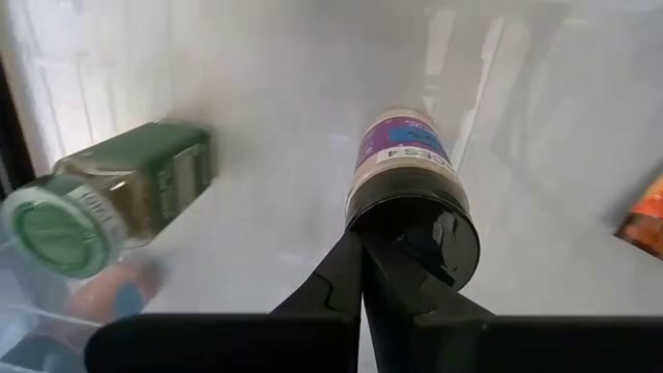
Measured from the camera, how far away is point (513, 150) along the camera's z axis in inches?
7.78

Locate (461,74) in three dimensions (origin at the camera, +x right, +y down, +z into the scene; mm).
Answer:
(70, -64, 184)

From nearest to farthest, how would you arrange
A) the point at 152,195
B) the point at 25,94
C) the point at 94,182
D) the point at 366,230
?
the point at 366,230 → the point at 94,182 → the point at 152,195 → the point at 25,94

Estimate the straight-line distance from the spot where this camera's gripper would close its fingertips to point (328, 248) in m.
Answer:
0.14

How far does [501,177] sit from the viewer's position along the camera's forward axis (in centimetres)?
20.6

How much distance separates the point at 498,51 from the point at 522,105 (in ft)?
0.11

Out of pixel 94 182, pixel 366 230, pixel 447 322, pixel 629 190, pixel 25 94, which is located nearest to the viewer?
pixel 447 322

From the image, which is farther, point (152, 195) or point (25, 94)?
point (25, 94)

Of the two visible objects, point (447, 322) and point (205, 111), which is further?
point (205, 111)

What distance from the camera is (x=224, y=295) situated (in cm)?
28.6

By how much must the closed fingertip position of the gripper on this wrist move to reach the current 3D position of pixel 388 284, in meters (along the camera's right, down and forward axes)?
(0.002, 0.001, -0.037)

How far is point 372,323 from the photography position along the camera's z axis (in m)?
0.09

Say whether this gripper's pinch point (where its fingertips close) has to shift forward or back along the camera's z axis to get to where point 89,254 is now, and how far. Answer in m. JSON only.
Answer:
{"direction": "forward", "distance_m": 0.023}

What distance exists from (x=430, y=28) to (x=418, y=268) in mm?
147

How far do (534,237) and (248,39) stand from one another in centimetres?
21.9

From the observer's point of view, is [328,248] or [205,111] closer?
[205,111]

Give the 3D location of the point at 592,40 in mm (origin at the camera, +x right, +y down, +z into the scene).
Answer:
(131, -75, 168)

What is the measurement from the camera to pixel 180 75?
8.11 inches

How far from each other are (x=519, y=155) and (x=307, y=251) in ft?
0.51

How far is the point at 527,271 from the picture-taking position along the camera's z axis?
0.764 feet

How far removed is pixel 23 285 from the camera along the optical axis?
29.3cm

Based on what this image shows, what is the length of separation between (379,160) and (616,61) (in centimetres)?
14.3

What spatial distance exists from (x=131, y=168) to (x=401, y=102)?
0.14 m

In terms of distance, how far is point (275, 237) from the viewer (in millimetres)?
250

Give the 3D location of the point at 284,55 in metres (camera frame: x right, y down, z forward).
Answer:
(-0.028, -0.077, 0.192)

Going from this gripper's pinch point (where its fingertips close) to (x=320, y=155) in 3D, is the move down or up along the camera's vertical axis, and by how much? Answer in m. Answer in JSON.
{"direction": "up", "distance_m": 0.041}

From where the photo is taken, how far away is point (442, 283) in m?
0.07
